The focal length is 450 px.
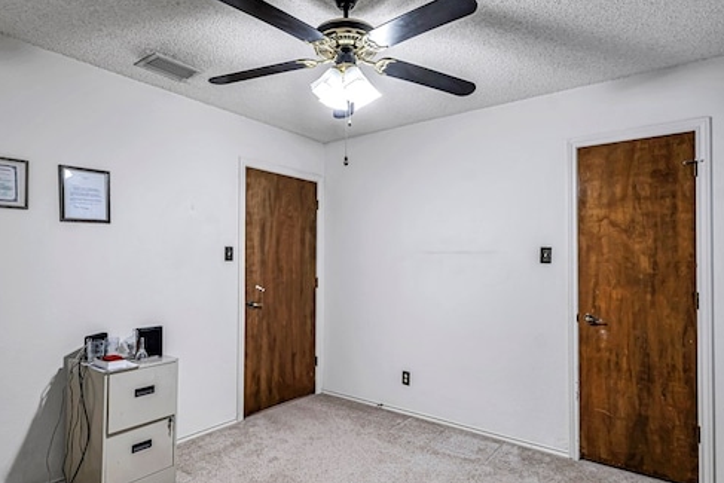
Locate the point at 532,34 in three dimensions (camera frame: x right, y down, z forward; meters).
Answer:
(0.88, -1.06, 2.29)

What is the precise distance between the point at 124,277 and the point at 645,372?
3.31 metres

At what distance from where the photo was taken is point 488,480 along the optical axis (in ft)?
8.48

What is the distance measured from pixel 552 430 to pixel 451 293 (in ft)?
3.90

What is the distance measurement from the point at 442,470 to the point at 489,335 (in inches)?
40.3

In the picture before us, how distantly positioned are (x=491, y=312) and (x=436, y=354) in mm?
606

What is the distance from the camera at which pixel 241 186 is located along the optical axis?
11.9 feet

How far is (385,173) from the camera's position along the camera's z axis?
399cm

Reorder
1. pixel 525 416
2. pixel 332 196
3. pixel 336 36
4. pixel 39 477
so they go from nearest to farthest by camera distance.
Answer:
pixel 336 36
pixel 39 477
pixel 525 416
pixel 332 196

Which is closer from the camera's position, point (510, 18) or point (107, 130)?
point (510, 18)

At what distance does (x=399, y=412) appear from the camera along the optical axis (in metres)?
3.74

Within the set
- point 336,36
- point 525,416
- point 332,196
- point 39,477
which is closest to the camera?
point 336,36

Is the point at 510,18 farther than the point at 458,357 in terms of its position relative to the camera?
No

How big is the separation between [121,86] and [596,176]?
311 centimetres

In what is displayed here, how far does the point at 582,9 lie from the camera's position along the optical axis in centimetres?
205

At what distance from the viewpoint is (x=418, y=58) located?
2559 millimetres

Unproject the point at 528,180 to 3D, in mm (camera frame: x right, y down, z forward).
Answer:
(1185, -430, 3136)

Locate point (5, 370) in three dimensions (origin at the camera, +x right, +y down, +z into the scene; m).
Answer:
(-1.88, 0.69, 2.41)

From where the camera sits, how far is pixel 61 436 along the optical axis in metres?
2.59

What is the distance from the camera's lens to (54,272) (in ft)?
8.56

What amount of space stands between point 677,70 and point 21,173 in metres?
3.76

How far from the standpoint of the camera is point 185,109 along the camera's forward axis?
3287 millimetres

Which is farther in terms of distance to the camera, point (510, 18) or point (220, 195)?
point (220, 195)
